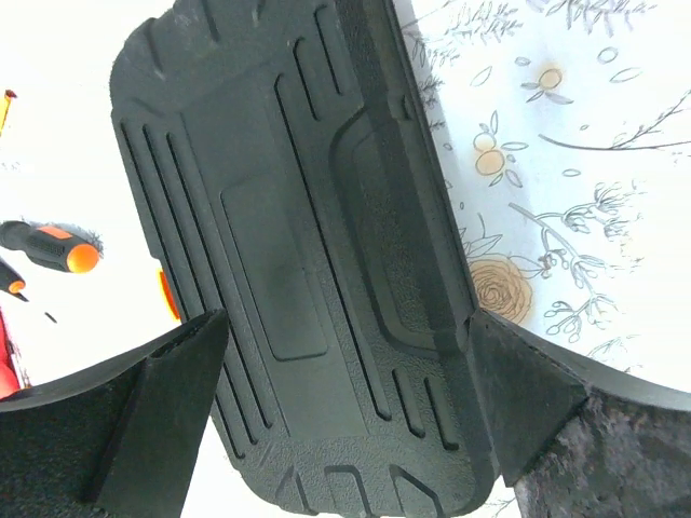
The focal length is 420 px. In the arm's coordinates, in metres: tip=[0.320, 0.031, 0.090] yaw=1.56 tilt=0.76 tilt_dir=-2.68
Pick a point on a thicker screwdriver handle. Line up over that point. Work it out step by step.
Thicker screwdriver handle: at (54, 248)
Where the gripper would land: (366, 302)
Offset right in the picture ≈ -0.251 m
Offset up in the picture ≈ -0.002 m
Picture right, in the arm's axes = (cos(yaw), sin(yaw)) = (cos(1.56), sin(1.56)) = (0.011, 1.000)
Picture up, in the arm's axes = (-sin(yaw), cos(yaw)) = (-1.000, 0.011)
Move = offset right · picture right + offset up · picture up = -0.251 · (0.011, 1.000) + (-0.002) · (-1.000, 0.011) = (-0.001, -0.251) m
Target = tip + move = (0.320, 0.031) + (-0.001, -0.251) = (0.319, -0.220) m
Distance to move = √((-0.001)² + (-0.251)²) = 0.251 m
Lined up to begin with (within 0.02 m)? 0.251 ≥ 0.02, so no
